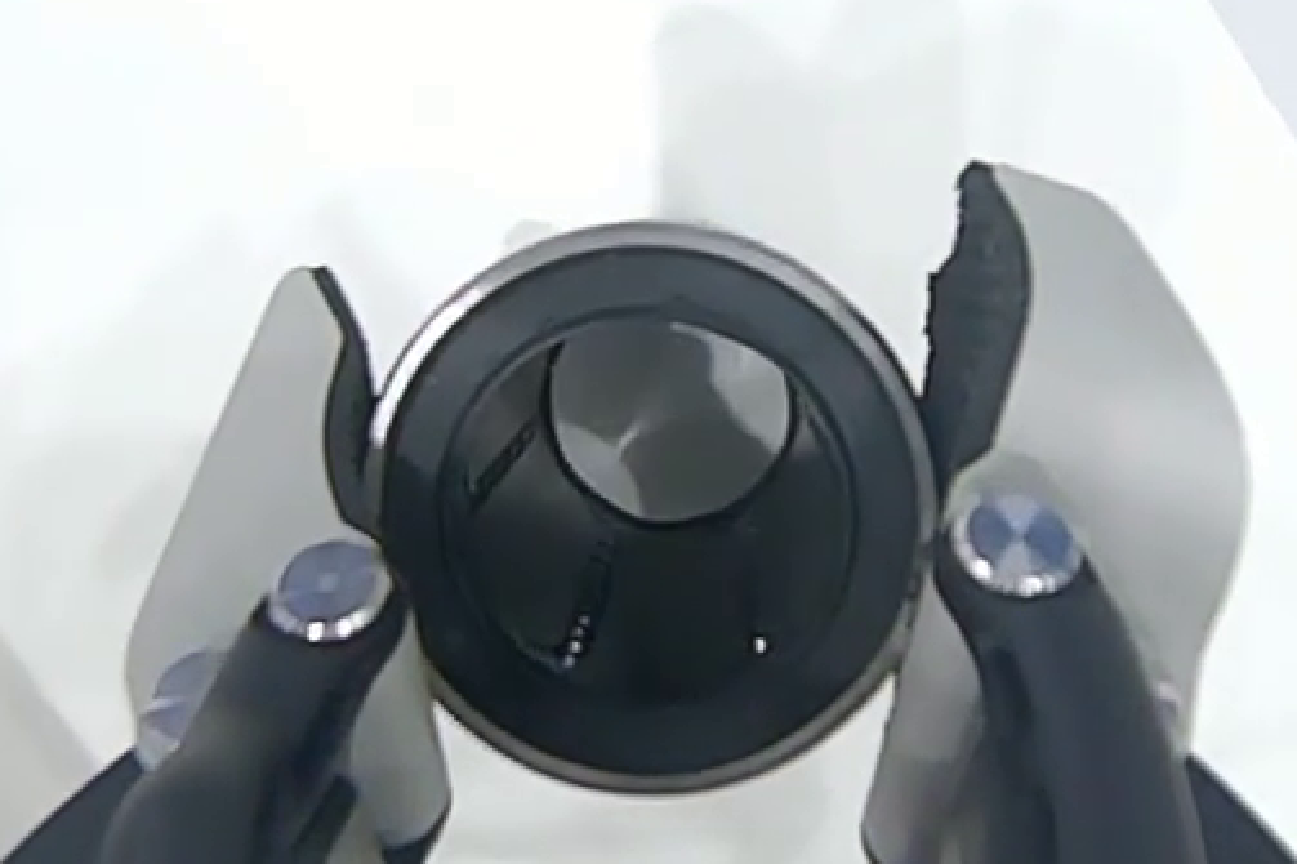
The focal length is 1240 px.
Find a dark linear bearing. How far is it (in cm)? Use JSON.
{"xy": [622, 648], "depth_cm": 11.9}
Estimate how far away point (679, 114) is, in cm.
17.1
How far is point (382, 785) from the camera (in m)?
0.088
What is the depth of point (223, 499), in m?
0.097
